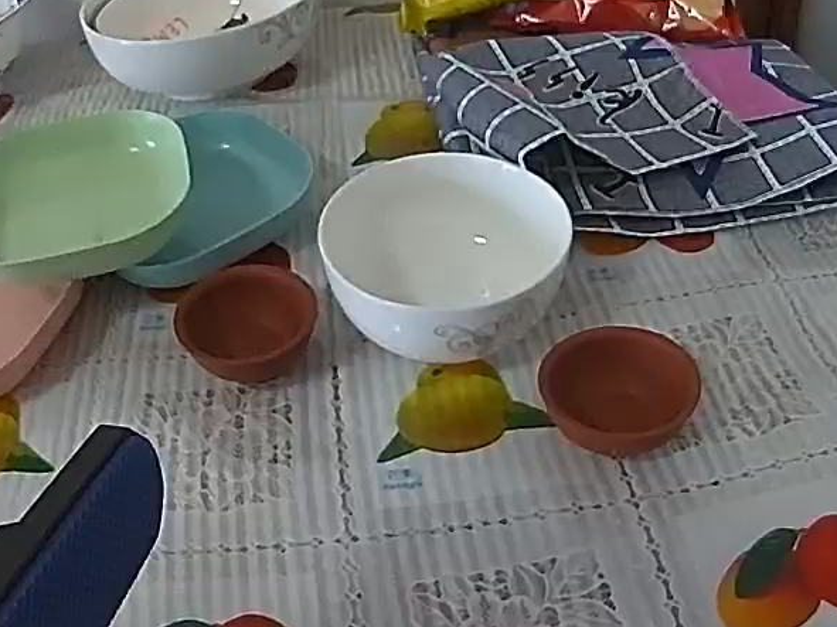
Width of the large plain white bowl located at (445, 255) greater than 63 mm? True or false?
true
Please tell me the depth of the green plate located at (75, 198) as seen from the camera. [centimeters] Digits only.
46.7
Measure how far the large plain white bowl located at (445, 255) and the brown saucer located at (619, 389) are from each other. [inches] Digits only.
4.8
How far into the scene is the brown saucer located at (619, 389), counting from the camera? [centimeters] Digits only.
39.4
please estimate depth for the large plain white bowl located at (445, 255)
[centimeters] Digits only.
46.0
